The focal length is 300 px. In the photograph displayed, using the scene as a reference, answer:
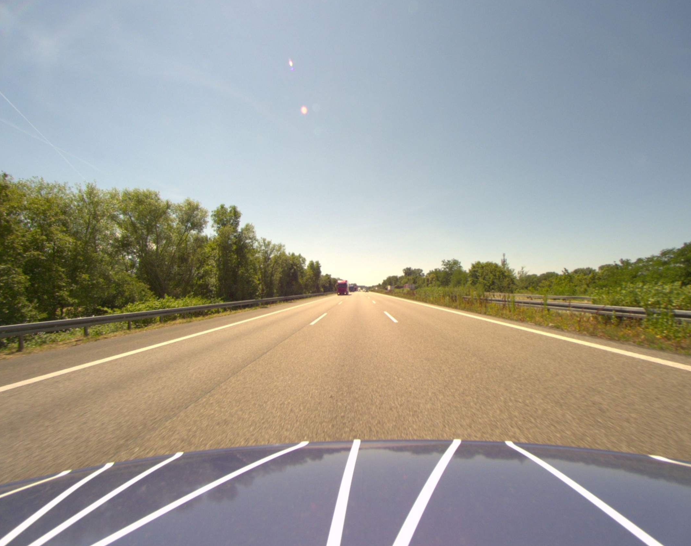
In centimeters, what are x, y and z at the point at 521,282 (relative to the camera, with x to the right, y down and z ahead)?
(4489, 254, 7327)

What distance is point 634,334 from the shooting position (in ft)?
26.7

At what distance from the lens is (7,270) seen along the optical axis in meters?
10.9

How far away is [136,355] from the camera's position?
8.18 metres

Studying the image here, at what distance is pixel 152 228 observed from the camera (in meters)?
25.2

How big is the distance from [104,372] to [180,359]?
1.49 metres

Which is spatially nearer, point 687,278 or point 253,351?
point 253,351

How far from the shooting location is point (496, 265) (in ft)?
243

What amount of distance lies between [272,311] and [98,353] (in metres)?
15.1

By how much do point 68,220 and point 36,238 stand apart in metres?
4.55

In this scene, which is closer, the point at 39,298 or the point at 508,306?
the point at 508,306

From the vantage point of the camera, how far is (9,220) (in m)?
12.4

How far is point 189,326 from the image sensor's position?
14924 millimetres

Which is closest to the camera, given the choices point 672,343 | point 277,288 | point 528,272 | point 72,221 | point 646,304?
point 672,343

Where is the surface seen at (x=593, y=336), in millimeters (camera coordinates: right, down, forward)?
(7482, 1902, 8494)

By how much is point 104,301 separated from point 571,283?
56.8 meters

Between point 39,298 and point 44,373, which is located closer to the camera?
point 44,373

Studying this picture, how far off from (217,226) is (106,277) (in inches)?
496

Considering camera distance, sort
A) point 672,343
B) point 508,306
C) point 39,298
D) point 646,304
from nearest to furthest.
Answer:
point 672,343 < point 646,304 < point 508,306 < point 39,298

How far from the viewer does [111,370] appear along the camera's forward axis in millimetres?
6719

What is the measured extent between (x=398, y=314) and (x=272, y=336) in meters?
8.99

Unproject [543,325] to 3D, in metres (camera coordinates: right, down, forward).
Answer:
(7.43, 1.97, 10.63)

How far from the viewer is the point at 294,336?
10725 millimetres
